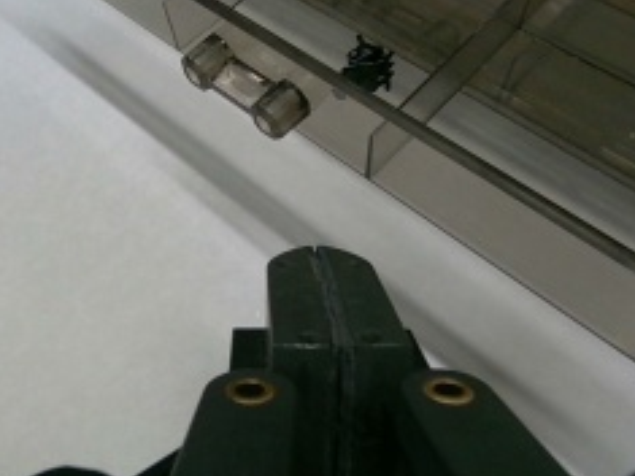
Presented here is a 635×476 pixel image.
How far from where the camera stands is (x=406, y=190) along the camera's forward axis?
0.139 metres

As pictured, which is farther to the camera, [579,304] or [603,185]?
[603,185]

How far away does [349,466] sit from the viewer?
0.255ft

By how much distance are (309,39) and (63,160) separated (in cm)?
10.0

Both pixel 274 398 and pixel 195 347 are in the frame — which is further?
pixel 195 347

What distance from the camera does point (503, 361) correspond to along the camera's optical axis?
6.24 inches

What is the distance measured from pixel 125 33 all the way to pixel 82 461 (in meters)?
0.160

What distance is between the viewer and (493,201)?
4.66 inches

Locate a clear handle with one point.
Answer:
(247,87)

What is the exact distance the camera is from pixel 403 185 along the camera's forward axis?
5.41 inches

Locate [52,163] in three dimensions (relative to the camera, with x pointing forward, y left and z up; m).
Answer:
(0.191, 0.089, 0.025)

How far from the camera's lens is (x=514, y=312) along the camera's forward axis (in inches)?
6.53

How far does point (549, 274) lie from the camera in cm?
12.3

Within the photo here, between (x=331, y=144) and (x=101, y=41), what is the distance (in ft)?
0.413

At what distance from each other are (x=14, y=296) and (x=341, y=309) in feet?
0.400

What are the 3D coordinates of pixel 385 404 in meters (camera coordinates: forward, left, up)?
(0.077, -0.009, -0.022)

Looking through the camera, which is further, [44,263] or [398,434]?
[44,263]

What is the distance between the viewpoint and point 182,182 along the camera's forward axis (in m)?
0.188
